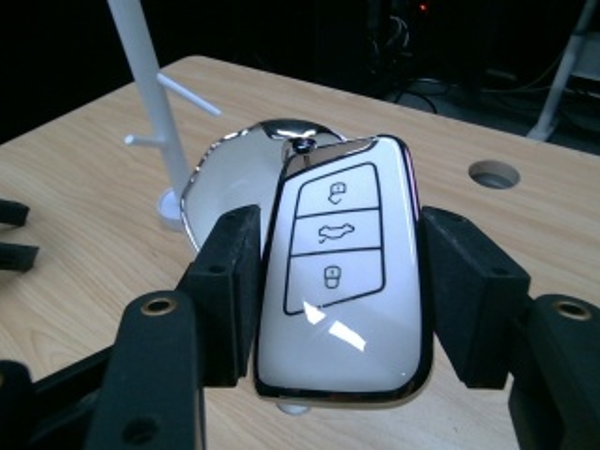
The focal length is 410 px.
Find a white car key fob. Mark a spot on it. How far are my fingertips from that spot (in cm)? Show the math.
Where the fingertips would meet: pixel (339, 248), depth ≈ 11.2 cm
White car key fob: pixel (344, 332), depth ≈ 8.9 cm
Forward = object depth - fingertip depth = 8.9 - 11.2 = -2.3 cm
Right of the fingertips ≈ -0.1 cm
Down from the fingertips ≈ 1.7 cm
Straight-line distance = √(forward² + right² + down²) = √((-2.3)² + (-0.1)² + 1.7²) = 2.9 cm
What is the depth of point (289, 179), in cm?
13.1
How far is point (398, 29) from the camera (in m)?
1.740
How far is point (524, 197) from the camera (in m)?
0.384
